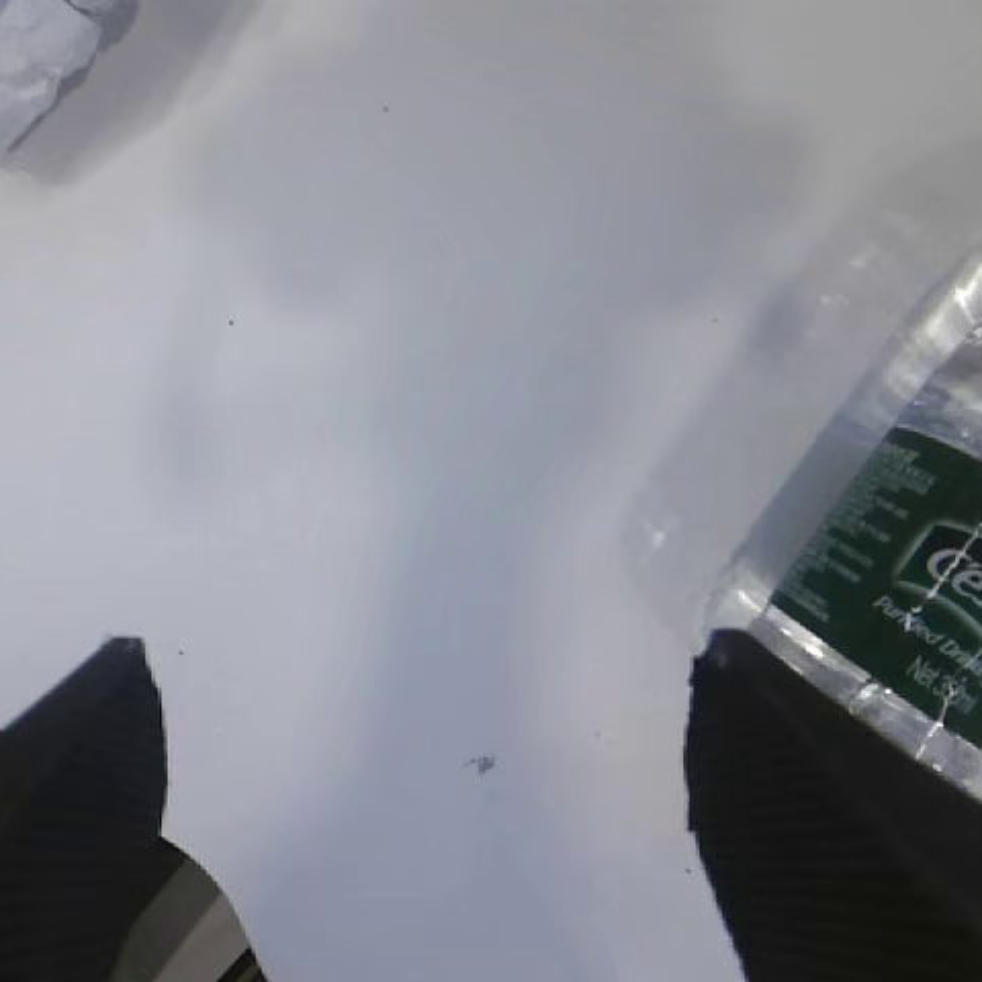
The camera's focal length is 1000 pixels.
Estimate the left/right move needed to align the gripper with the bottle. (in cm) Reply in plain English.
The left-right offset of the bottle with respect to the end effector is 11.4 centimeters to the right.
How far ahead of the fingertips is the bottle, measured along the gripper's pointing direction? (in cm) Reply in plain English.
The fingertips would come level with the bottle after a forward move of 8.7 centimeters.
